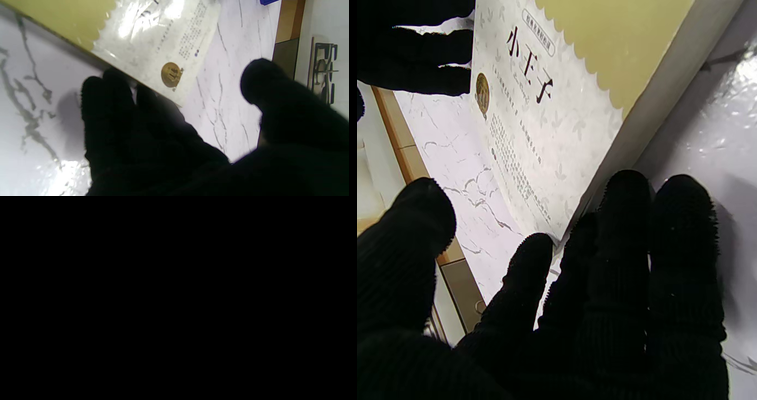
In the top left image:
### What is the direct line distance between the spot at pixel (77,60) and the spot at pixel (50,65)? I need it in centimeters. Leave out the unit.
1.7

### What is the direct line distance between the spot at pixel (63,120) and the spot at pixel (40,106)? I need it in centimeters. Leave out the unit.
1.6

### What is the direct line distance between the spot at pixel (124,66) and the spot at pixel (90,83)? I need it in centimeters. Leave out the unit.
3.2

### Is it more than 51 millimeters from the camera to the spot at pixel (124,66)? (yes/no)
yes

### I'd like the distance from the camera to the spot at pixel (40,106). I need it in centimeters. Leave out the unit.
9.3

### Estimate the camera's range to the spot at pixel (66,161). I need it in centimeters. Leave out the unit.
10.3

